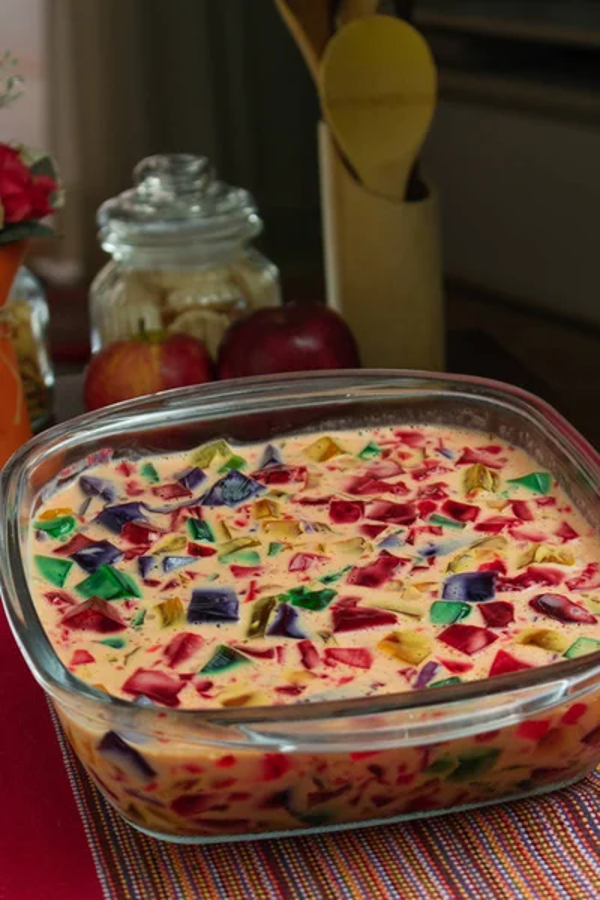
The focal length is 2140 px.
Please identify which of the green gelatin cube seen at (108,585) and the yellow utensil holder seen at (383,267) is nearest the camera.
Pretty sure it's the green gelatin cube.
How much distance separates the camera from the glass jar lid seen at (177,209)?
Depth: 1.259 metres.
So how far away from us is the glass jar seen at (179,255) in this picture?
I'd estimate 1.256 metres.
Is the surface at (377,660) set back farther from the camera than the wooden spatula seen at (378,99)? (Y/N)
N
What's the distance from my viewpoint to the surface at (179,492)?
The camera is 1.028 metres from the surface at (179,492).
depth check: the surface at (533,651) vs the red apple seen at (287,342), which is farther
The red apple seen at (287,342) is farther.
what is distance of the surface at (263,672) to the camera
The surface at (263,672) sits about 0.881 metres away.
